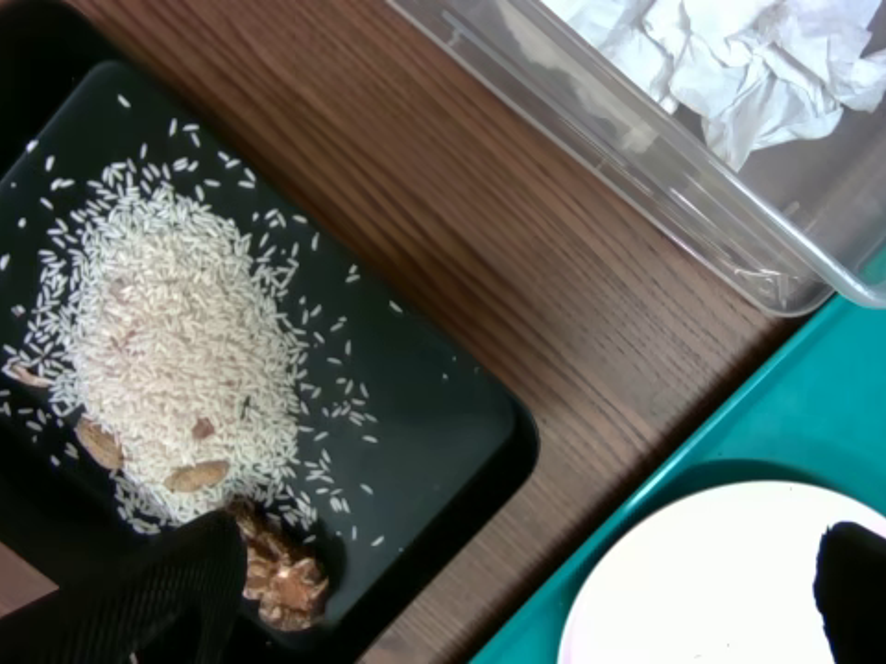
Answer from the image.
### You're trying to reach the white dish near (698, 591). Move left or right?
right

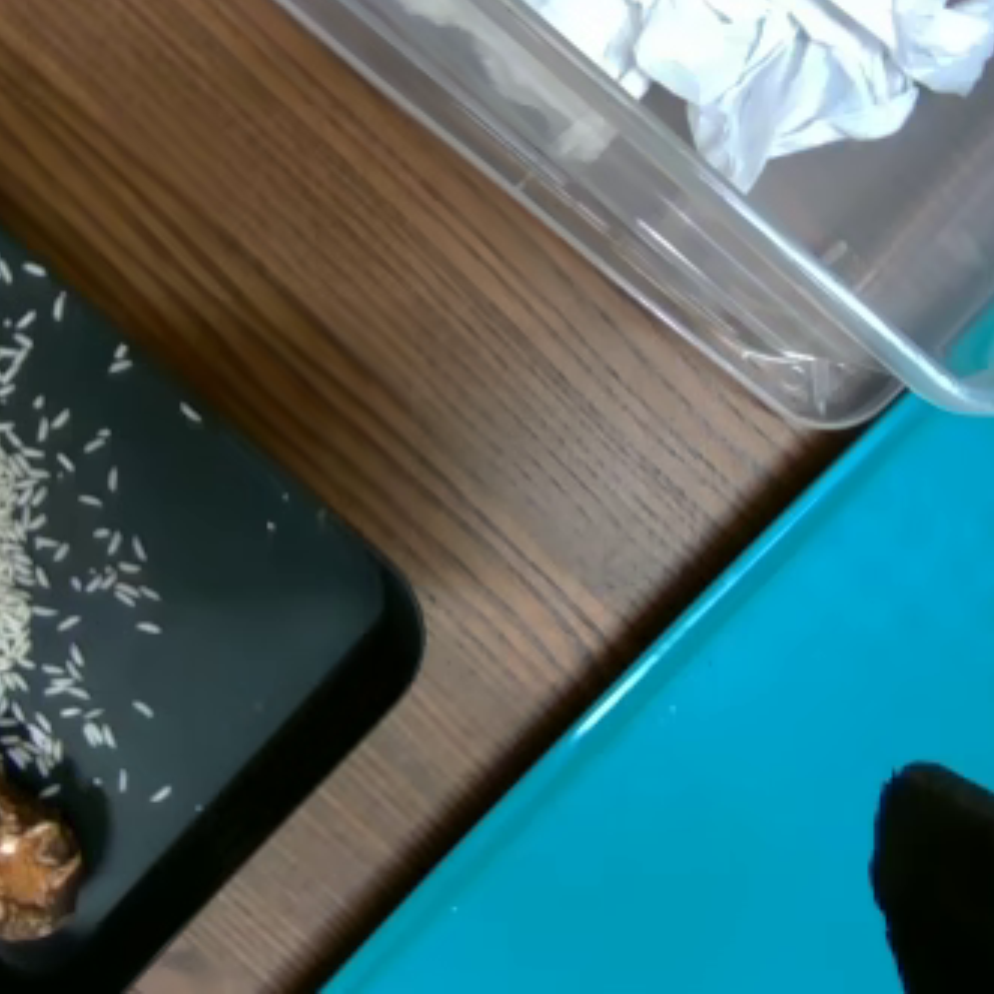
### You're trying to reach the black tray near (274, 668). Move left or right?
left

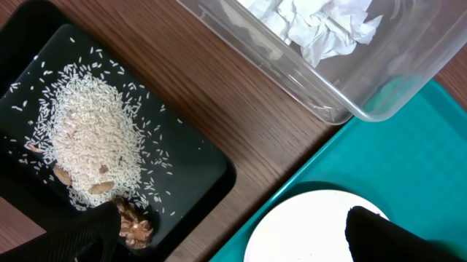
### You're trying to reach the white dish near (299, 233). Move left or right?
right

